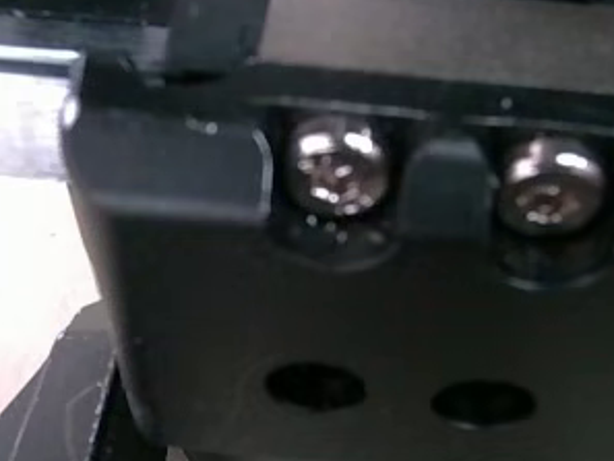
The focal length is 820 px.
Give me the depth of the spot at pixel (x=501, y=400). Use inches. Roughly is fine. 2
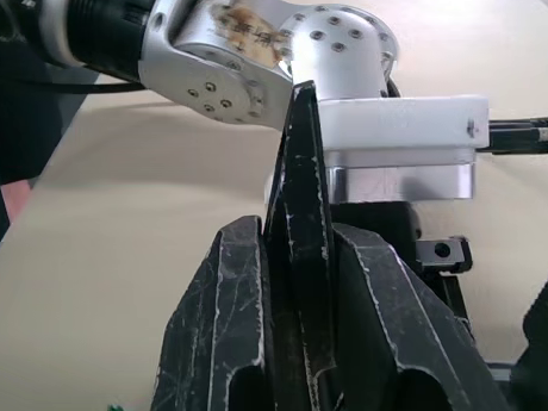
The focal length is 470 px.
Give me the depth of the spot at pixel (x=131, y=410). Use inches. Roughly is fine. 7
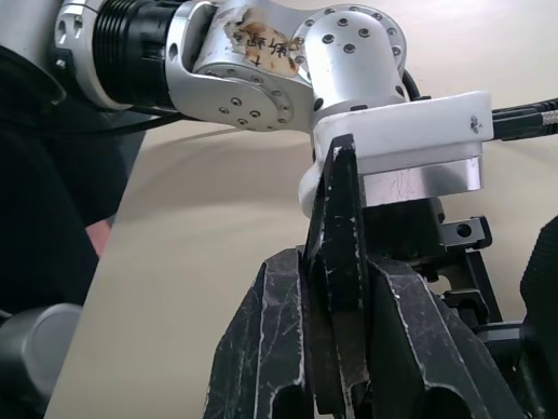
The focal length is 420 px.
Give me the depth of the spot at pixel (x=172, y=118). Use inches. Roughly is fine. 11
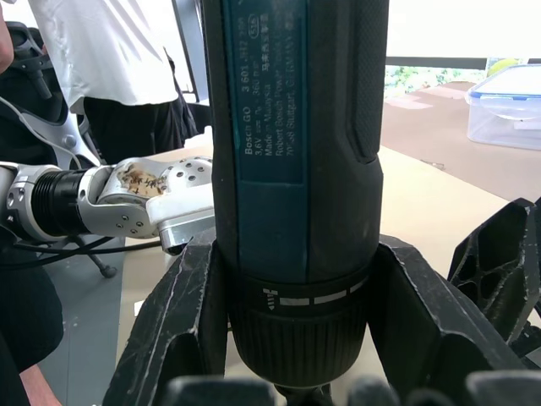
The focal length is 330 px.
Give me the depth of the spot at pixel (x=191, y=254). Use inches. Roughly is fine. 3
